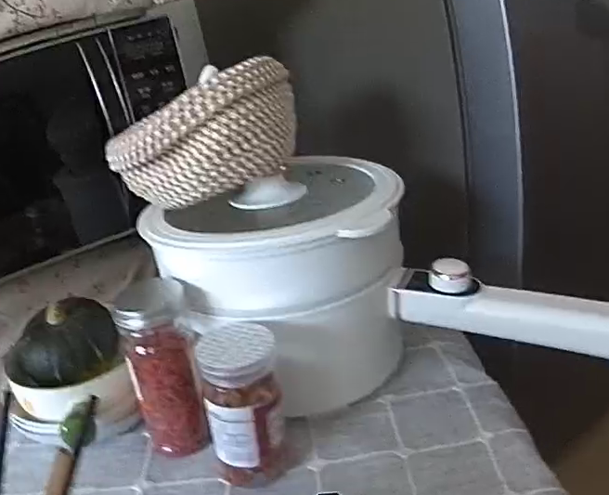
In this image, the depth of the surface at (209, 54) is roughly 94.4 centimeters.
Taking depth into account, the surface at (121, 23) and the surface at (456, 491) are 56.1 centimeters apart.
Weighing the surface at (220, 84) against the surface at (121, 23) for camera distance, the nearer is the surface at (220, 84).
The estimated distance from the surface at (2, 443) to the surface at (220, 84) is 39.3 centimeters.
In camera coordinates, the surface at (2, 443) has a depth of 47.6 centimeters.
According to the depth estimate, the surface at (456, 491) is 39.1 centimeters from the camera.
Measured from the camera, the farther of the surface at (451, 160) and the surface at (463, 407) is the surface at (451, 160).
